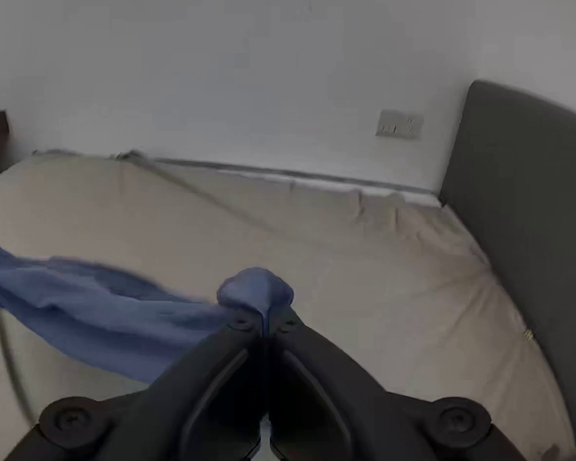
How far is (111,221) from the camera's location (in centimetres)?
69.0

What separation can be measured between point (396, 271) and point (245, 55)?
82.3cm

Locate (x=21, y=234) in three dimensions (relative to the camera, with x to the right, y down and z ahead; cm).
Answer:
(-77.9, 4.5, 56.2)

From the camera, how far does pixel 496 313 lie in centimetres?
55.9

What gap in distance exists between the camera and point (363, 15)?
701 mm

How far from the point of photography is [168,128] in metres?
0.975

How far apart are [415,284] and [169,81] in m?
1.041

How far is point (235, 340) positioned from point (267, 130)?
38.39 inches

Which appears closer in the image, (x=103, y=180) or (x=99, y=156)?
(x=103, y=180)

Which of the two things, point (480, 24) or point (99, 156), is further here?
point (99, 156)

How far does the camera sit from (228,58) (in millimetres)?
811

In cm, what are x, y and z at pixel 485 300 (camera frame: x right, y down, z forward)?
(51.3, 19.7, 59.6)

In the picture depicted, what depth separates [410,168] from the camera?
103.6 centimetres

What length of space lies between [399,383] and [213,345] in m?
0.477

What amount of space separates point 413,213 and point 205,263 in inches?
27.96

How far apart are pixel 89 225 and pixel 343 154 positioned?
35.71 inches

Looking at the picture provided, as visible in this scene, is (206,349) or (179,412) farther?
(206,349)

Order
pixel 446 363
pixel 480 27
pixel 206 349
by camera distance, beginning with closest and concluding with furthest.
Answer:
pixel 206 349, pixel 446 363, pixel 480 27

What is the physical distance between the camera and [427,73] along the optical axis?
0.801 meters

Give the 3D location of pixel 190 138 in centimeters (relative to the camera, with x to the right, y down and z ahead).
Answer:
(-38.2, -35.6, 100.0)

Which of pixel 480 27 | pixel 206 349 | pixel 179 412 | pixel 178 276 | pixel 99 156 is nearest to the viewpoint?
pixel 179 412

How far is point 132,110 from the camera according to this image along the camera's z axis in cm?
92.7

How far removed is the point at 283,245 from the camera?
71.2 cm
